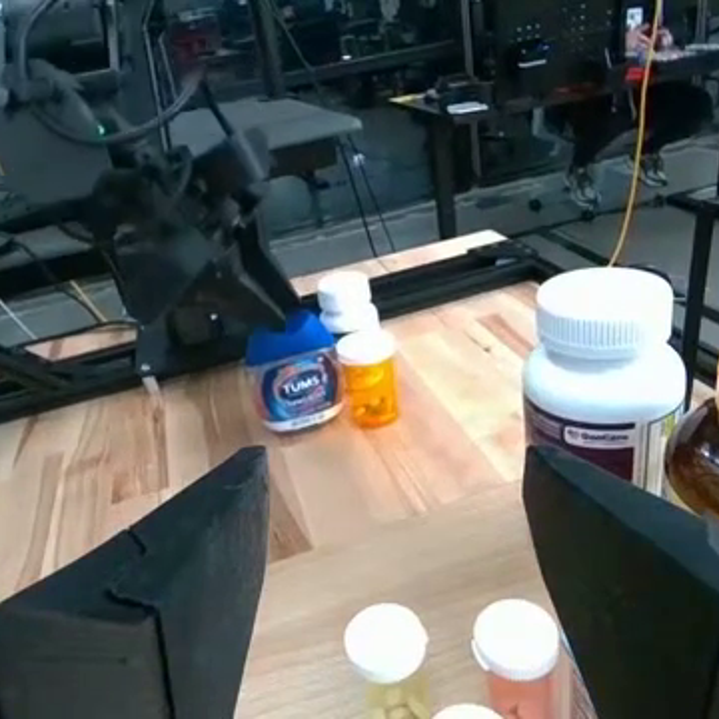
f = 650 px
Question: If a torch held at the camera lights two identical objects, which ends up lit more weakly, the translucent orange pill vial or the white bottle at (606, 378)? Answer in JSON.
Answer: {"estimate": "the translucent orange pill vial"}

Question: Pulled directly away from the camera, would the white bottle at (606, 378) lead the way ahead of the translucent orange pill vial? Answer in JSON.
Answer: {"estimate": "no"}

Question: If the translucent orange pill vial were shoved straight away from the white cap at (606, 306), which way would it slide in the camera's view, right or left? Answer in JSON.
Answer: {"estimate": "left"}

Question: Which should a helper touch first if told to work through the objects from right to left in this photo, the translucent orange pill vial or the white bottle at (606, 378)? Answer in JSON.
Answer: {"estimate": "the white bottle"}

Question: Which way should I push the blue-capped bottle at (290, 358) to get it closer to the white cap at (606, 306): left or right, from the camera's view? Answer in JSON.
Answer: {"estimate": "right"}

